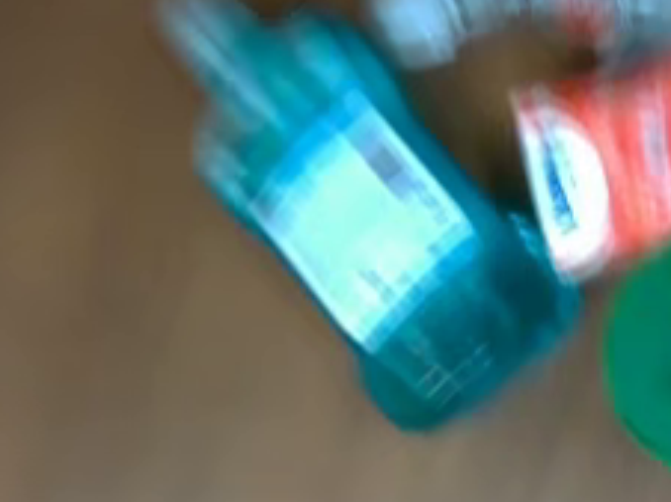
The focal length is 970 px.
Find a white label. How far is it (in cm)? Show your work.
Position in the image: (360, 221)
Opposite edges: (303, 163), (427, 287)
Apparent span = √((427 − 303)² + (287 − 163)²) = 175 px
Real span ≈ 5.7 cm
Depth = focal length × real span / apparent span = 970 × 5.7 / 175 = 31.6 cm
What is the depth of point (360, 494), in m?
0.353
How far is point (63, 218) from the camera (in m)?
0.402
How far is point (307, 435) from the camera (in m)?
0.361
